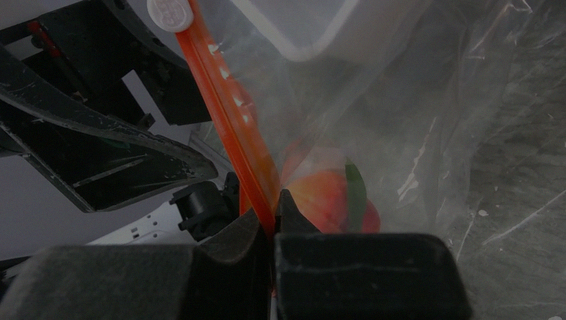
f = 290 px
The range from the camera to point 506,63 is 29 cm.
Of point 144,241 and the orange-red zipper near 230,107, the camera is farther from point 144,241.
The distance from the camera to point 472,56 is 31 cm.
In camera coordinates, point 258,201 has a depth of 10 cm.
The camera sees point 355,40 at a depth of 28 cm.
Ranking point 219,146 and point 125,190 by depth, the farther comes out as point 219,146.
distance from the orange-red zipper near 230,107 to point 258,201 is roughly 3 cm
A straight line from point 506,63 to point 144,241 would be 49 cm long.
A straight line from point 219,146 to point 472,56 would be 49 cm long.
